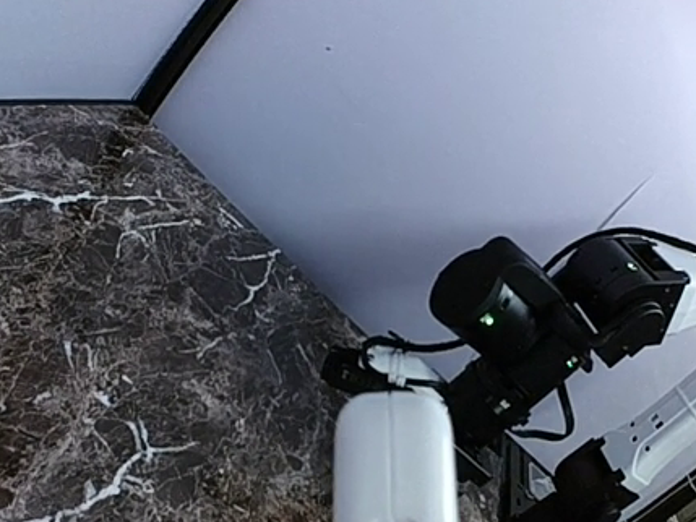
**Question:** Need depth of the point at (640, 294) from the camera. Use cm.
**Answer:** around 33.6cm

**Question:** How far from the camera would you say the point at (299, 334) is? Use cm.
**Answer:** around 59.9cm

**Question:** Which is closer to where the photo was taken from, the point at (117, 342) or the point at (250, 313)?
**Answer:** the point at (117, 342)

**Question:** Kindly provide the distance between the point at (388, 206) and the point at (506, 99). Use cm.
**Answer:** around 21.2cm

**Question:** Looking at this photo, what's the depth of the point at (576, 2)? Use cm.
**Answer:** around 61.9cm

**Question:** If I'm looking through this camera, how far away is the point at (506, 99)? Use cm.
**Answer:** around 67.2cm

